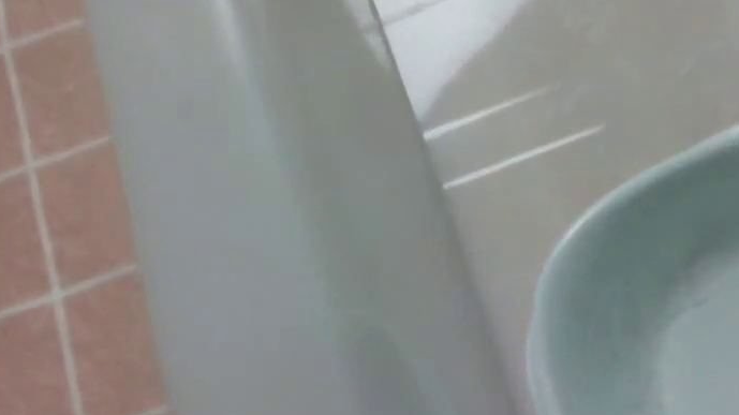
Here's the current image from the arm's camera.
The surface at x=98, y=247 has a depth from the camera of 12.5 in.
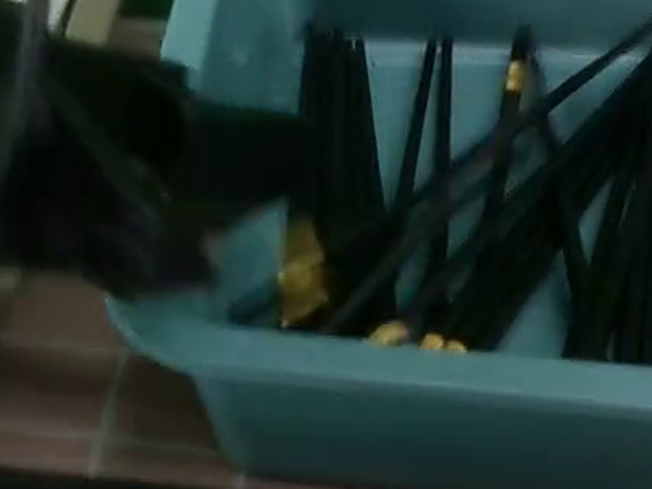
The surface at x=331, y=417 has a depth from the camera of 15.9 in.
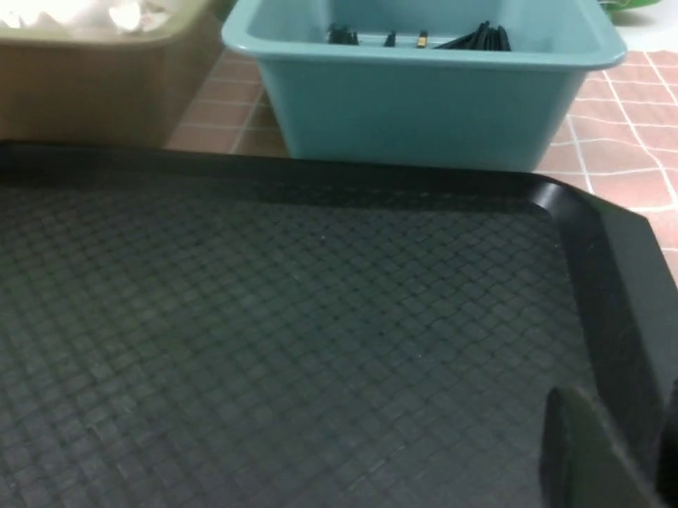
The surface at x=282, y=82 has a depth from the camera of 14.5 in.
